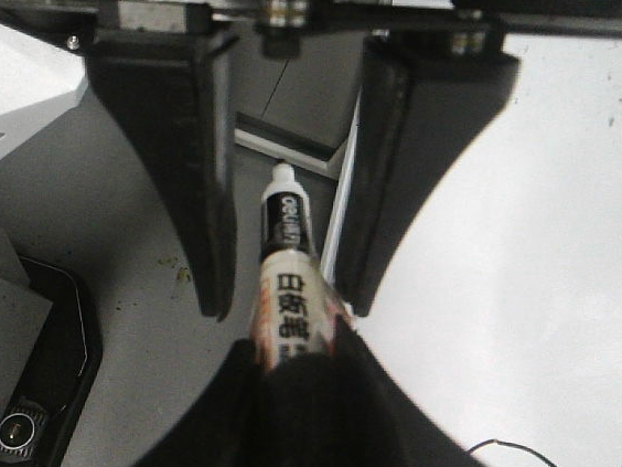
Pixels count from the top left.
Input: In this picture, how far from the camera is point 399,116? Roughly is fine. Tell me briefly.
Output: The camera is 12 cm from point 399,116.
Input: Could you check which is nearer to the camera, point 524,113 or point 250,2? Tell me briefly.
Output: Point 250,2 is closer to the camera.
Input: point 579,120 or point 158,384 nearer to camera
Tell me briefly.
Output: Pretty sure it's point 579,120.
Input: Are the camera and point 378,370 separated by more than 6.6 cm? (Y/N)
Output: Y
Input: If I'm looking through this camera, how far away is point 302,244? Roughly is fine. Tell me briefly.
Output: Point 302,244 sits about 15 cm away.
